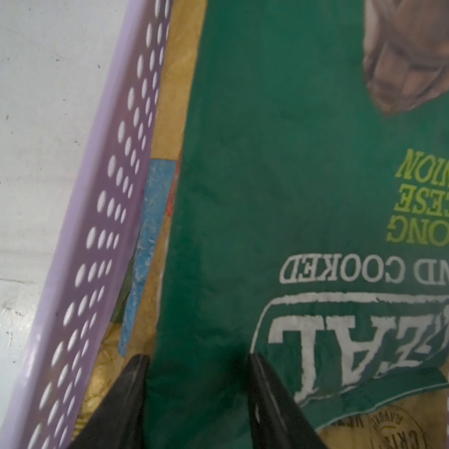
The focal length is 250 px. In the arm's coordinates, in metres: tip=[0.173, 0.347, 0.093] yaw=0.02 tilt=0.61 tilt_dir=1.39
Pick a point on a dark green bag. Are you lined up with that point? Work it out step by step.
Dark green bag: pixel (359, 108)
Going straight down, the gripper lands at: (201, 367)
Error right in the picture ≈ 0.061 m
Error up in the picture ≈ 0.094 m
Picture right, in the arm's axes = (cos(yaw), sin(yaw)) = (cos(0.02), sin(0.02)) = (1.000, 0.020)
Picture up, in the arm's axes = (-sin(yaw), cos(yaw)) = (-0.020, 1.000)
Move = error right × picture right + error up × picture up = 0.061 × (1.000, 0.020) + 0.094 × (-0.020, 1.000) = (0.059, 0.095) m
New position = tip + move = (0.173, 0.347) + (0.059, 0.095) = (0.232, 0.442) m
Distance to move = √(0.059² + 0.095²) = 0.112 m
Lined up (within 0.02 m)? 0.112 ≥ 0.02, so no
